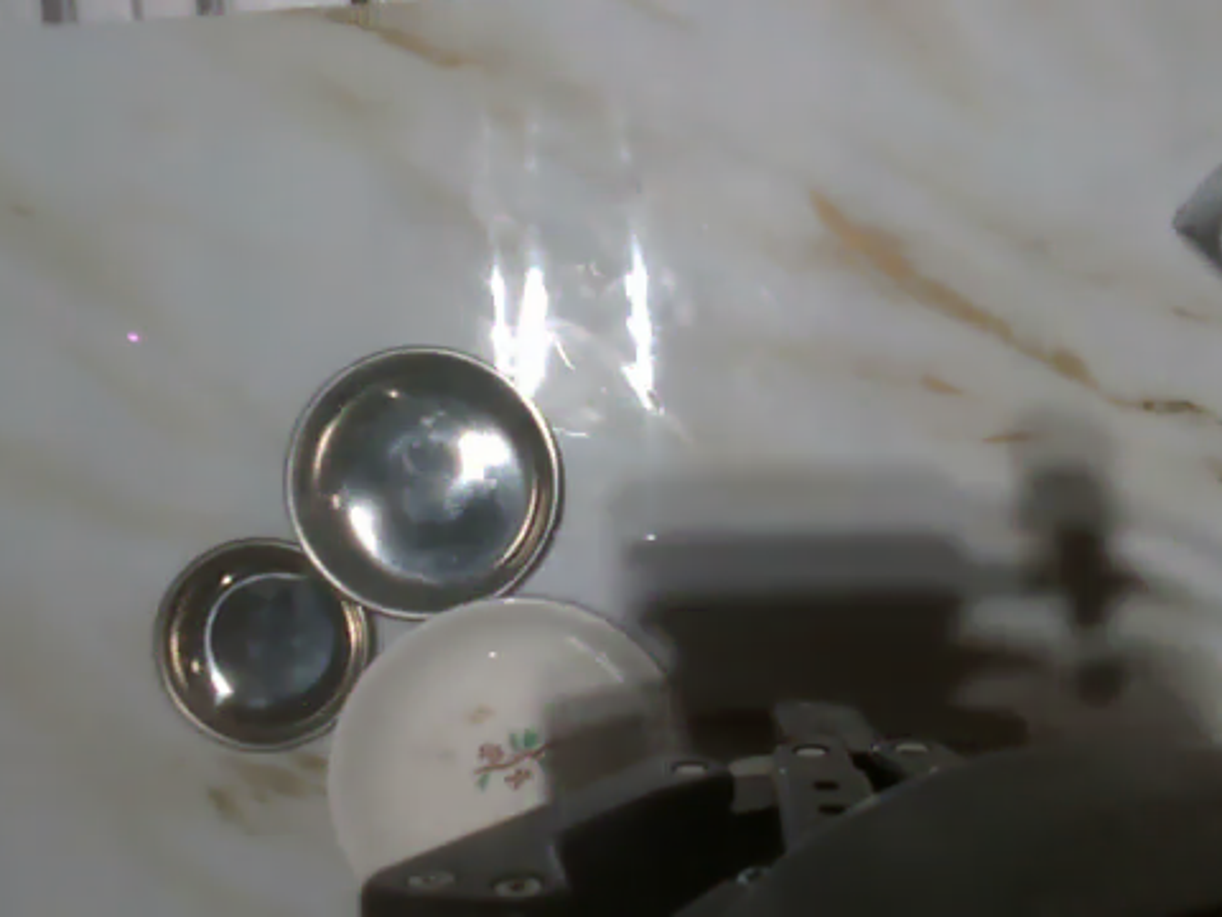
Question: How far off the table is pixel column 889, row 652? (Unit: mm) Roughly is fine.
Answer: It's 0 millimetres up.

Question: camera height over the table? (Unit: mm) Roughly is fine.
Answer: The camera is at 337 millimetres.

